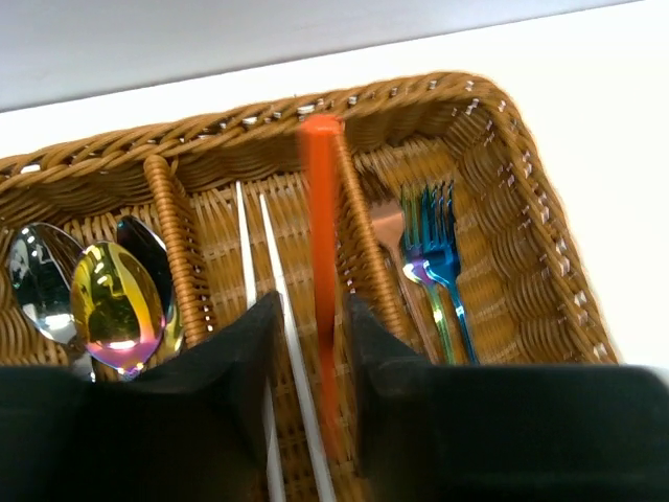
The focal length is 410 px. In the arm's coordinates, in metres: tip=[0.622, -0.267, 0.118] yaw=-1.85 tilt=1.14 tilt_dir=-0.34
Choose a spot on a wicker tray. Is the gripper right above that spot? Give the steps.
Wicker tray: at (437, 126)
Going straight down, the gripper lands at: (298, 322)
Gap right in the picture ~ 0.078 m
Gap up in the picture ~ 0.114 m
Picture right, in the arm's axes = (cos(yaw), sin(yaw)) = (cos(-1.85), sin(-1.85)) = (-0.276, -0.961)
Picture up, in the arm's axes = (-sin(yaw), cos(yaw)) = (0.961, -0.276)
Move = gap right * picture right + gap up * picture up = 0.078 * (-0.276, -0.961) + 0.114 * (0.961, -0.276) = (0.088, -0.106) m
New position = tip + move = (0.622, -0.267) + (0.088, -0.106) = (0.710, -0.373) m
Length of the move = sqrt(0.088**2 + (-0.106)**2) = 0.138 m
Lined up (within 0.02 m)? 0.138 >= 0.02, so no
